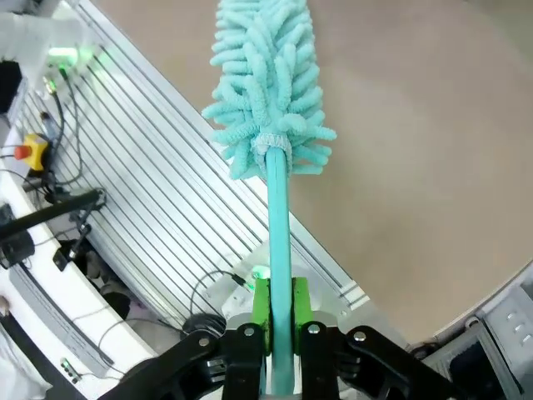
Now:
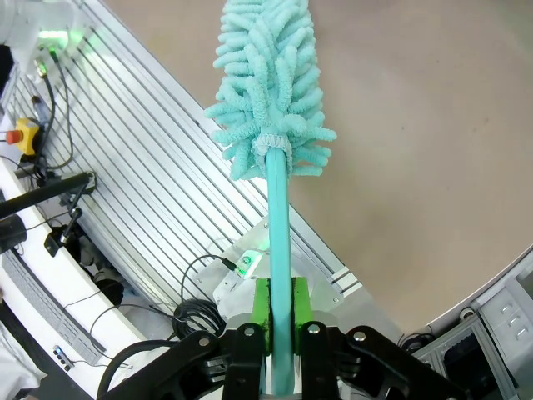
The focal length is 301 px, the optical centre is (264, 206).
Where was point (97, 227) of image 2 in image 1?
[105, 242]
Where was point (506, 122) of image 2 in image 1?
[507, 135]
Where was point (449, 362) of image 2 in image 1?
[455, 371]
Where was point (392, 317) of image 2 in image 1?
[399, 327]
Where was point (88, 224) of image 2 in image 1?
[97, 239]
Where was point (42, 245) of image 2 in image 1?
[51, 259]
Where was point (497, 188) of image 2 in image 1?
[499, 200]
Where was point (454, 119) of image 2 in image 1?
[456, 134]
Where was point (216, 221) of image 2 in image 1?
[224, 236]
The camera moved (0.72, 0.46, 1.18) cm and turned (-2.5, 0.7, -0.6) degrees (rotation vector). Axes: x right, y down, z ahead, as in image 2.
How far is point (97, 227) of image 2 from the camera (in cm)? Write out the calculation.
In image 1: (105, 242)
Lens distortion: too large to triangulate
Depth ≈ 67.8 cm
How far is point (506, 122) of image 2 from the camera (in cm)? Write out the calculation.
In image 1: (507, 135)
Lens distortion: too large to triangulate
Depth ≈ 30.6 cm
